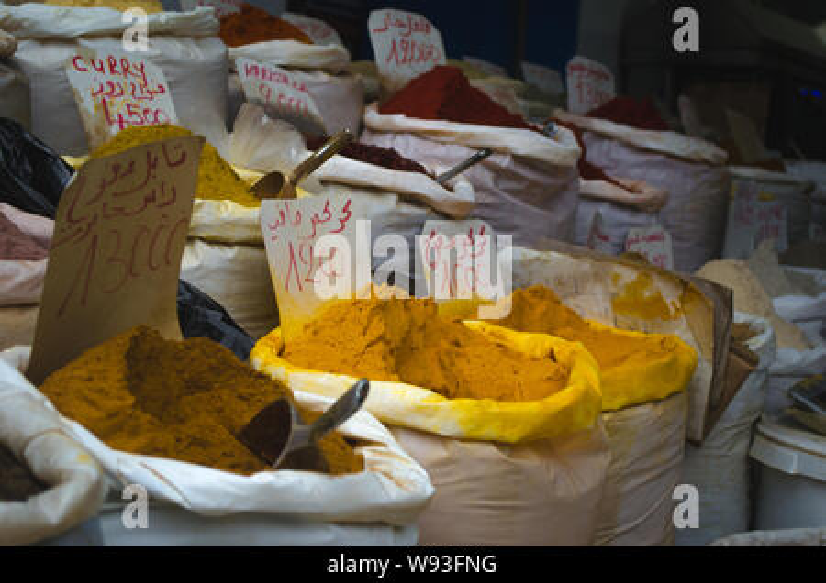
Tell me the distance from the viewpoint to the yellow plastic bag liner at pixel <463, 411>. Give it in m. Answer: 1.71 m
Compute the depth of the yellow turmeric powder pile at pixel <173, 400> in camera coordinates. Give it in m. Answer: 1.57 m
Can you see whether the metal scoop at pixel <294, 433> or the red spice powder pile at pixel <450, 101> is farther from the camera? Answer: The red spice powder pile
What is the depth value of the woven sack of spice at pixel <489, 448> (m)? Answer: 1.72 m
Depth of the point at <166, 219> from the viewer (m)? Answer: 1.70 m
